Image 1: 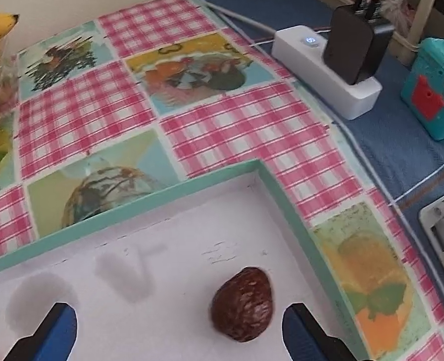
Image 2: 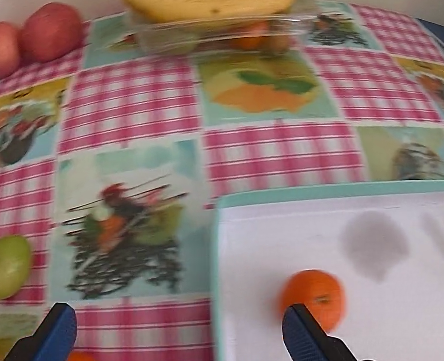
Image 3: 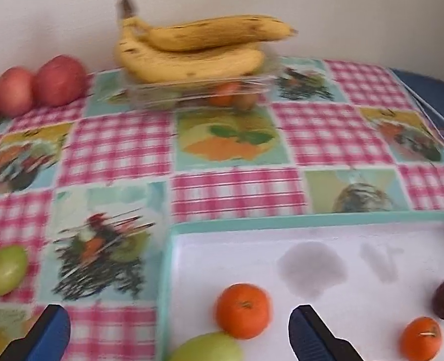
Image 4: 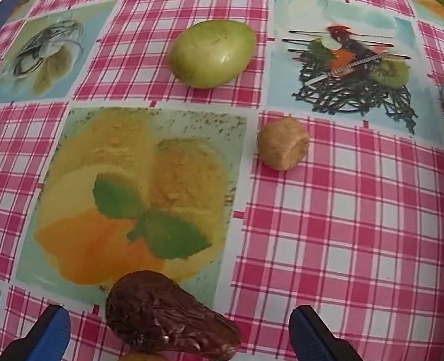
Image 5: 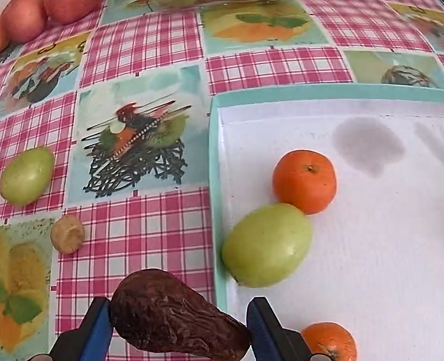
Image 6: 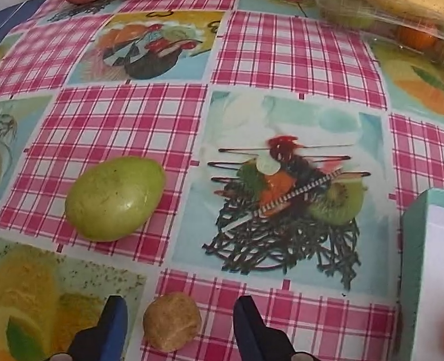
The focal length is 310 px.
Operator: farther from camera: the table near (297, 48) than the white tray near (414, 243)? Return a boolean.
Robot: True
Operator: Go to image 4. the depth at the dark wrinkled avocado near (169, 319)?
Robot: About 10.0 centimetres
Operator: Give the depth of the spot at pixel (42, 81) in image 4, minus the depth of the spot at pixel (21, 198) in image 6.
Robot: 2.7 centimetres
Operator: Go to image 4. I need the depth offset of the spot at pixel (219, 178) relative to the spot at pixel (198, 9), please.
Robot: About -5.6 centimetres
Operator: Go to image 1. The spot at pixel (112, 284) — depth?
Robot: About 17.7 centimetres
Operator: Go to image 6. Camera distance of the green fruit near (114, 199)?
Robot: About 12.8 centimetres
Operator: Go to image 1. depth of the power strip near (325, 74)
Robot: About 26.1 centimetres
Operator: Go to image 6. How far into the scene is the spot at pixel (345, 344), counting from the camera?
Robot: About 12.0 centimetres
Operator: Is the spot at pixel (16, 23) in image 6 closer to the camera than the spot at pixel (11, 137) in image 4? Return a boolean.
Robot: False
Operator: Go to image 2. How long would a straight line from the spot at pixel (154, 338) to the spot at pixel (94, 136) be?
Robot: About 16.8 centimetres
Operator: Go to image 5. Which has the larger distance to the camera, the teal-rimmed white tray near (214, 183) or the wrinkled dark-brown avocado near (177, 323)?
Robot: The teal-rimmed white tray
